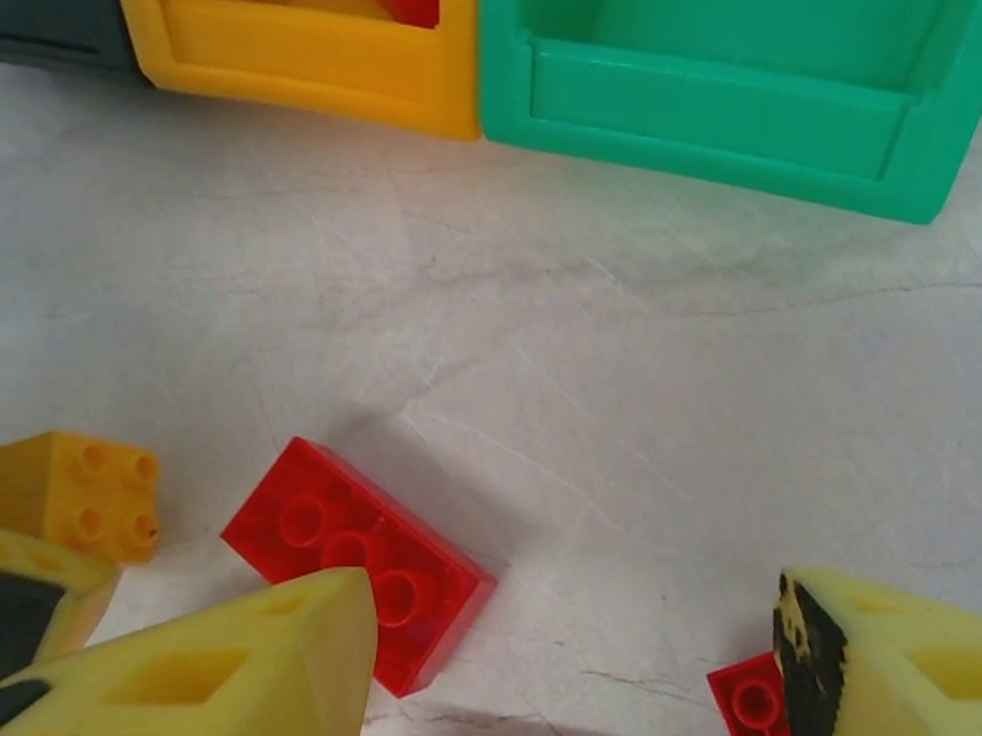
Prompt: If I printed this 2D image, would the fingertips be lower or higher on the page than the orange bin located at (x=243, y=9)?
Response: lower

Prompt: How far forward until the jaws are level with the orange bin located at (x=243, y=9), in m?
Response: approx. 0.161 m

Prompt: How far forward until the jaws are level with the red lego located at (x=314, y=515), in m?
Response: approx. 0.073 m

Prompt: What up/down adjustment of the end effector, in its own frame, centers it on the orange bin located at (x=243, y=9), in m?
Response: 0.070 m up

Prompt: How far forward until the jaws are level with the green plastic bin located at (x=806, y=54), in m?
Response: approx. 0.166 m

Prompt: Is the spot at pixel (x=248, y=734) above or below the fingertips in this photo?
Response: below

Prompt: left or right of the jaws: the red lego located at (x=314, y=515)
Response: left

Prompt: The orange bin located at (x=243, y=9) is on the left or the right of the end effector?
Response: left

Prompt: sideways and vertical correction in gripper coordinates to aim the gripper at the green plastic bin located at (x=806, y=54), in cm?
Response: 7.4 cm to the right; 5.7 cm up

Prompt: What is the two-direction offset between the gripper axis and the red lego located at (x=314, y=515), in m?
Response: 0.066 m to the left; 0.047 m down

